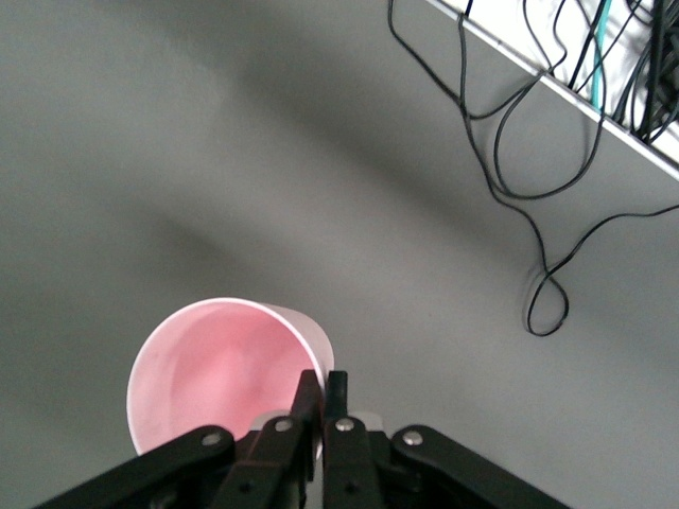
sensor-to-spot at pixel column 420, row 67 distance (centimetres) = 45.9
distance from camera to the spot at pixel column 103, row 151 (centimetres) = 46.8
sensor-to-spot at pixel column 555, row 208 distance (centimetres) = 48.0
the spot at pixel column 394, row 145 z distance from camera (centimetres) = 47.0
distance camera to the spot at pixel column 441, row 256 (centimetres) = 48.7
direct distance the spot at pixel column 511, row 99–the spot at pixel column 103, row 151 (centimetres) = 47.1
real distance the spot at pixel column 474, row 66 to the spot at pixel column 555, row 208 (centimetres) = 18.9
